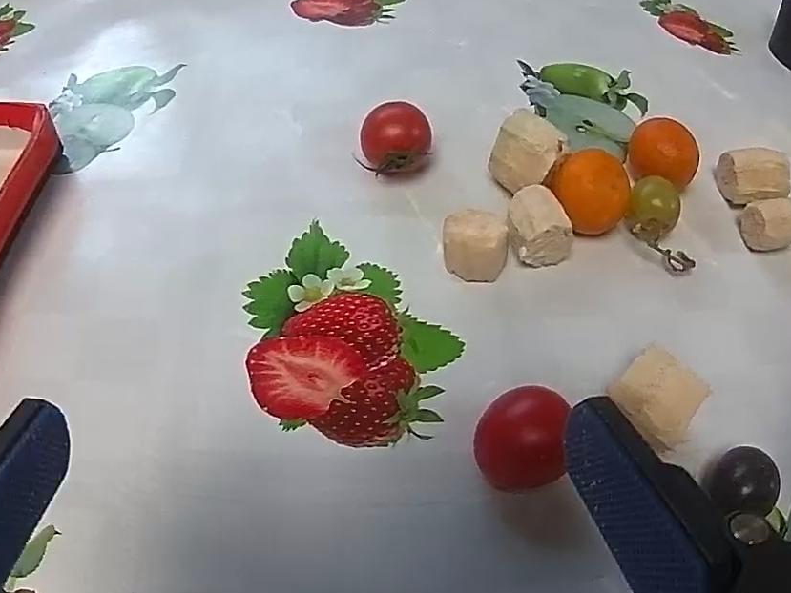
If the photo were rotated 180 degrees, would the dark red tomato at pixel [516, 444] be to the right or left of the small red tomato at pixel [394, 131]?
left
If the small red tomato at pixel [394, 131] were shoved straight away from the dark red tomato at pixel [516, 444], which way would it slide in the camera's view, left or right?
left
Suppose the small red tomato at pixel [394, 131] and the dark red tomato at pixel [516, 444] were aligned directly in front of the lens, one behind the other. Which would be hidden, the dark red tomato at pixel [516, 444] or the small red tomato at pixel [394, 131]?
the small red tomato
